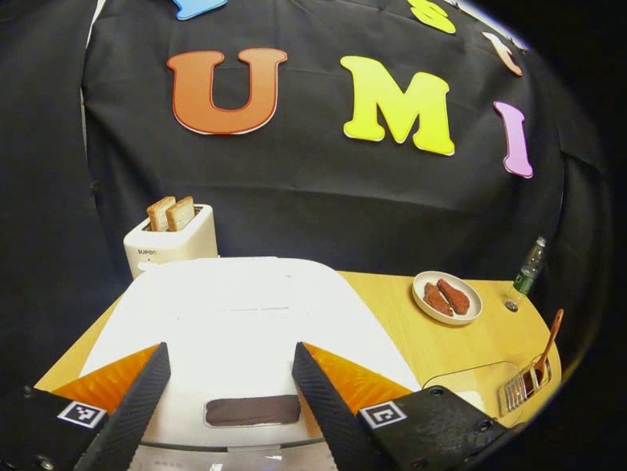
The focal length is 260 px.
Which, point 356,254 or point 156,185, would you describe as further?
point 356,254

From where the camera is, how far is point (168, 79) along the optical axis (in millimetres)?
471

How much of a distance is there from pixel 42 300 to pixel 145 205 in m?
0.445

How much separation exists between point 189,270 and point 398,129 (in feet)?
2.052

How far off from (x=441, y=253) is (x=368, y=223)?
0.933 ft

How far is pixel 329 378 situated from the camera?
10.9 centimetres

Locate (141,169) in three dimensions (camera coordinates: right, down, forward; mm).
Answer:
(-434, -209, 540)

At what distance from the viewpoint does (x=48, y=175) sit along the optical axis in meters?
0.360

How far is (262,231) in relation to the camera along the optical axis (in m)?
0.660

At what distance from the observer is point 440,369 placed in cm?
34.4

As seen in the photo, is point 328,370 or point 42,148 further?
point 42,148

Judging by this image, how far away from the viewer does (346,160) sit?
625mm

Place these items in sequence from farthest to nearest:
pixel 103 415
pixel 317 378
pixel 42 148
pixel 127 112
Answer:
pixel 127 112 > pixel 42 148 > pixel 317 378 > pixel 103 415

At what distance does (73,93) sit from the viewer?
350 millimetres

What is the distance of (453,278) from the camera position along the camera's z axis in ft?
1.961

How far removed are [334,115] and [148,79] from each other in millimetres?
499

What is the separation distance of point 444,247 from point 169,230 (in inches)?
29.69

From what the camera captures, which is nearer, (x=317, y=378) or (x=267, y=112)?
(x=317, y=378)

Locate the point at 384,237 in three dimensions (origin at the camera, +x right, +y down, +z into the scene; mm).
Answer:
(202, 5, 710)

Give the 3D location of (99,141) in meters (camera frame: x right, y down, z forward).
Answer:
(-0.562, -0.320, 0.481)

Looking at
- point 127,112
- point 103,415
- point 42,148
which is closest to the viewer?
point 103,415

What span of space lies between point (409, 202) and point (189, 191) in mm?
588

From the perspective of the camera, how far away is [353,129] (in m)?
0.597
